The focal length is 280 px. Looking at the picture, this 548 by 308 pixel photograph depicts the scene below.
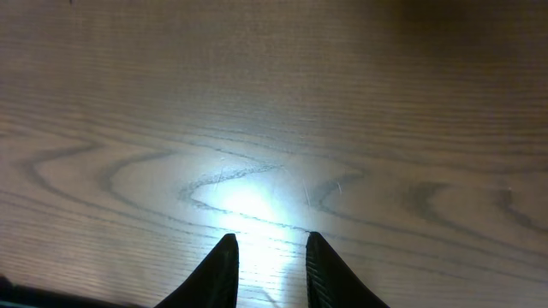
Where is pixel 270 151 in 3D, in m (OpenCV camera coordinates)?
(-0.001, -0.001, 0.276)

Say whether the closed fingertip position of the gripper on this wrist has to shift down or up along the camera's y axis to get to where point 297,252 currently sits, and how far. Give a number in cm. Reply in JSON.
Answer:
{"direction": "down", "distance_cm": 7.1}

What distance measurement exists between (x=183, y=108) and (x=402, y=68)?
0.685 ft

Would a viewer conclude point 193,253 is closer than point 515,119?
No

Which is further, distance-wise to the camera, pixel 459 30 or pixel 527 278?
pixel 527 278

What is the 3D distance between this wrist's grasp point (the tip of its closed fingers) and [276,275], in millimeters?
230

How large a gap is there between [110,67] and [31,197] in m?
0.190

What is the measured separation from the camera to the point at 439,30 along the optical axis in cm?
23.5

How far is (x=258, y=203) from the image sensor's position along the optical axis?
0.288 m

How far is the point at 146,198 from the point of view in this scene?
30.5 centimetres

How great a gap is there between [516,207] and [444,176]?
0.071 meters

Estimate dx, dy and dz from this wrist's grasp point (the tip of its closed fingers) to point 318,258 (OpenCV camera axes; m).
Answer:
(0.013, -0.006, -0.020)

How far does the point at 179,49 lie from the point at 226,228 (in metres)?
0.188

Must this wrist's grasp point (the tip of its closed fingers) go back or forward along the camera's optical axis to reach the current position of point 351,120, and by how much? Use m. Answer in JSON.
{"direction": "forward", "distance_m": 0.164}

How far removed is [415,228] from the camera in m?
0.271

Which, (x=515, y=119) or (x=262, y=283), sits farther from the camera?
(x=262, y=283)

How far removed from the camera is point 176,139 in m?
0.287

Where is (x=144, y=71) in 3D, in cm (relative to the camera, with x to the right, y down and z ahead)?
(-12.7, -8.2, 27.7)

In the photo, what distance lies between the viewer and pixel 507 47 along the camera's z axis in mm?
230

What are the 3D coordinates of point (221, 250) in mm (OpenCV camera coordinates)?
(-14, 28, 79)

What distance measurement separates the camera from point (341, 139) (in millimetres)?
264

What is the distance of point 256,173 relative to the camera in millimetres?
282

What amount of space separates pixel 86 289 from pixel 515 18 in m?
0.526

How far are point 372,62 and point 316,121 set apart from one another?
71 millimetres

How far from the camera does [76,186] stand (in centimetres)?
31.5
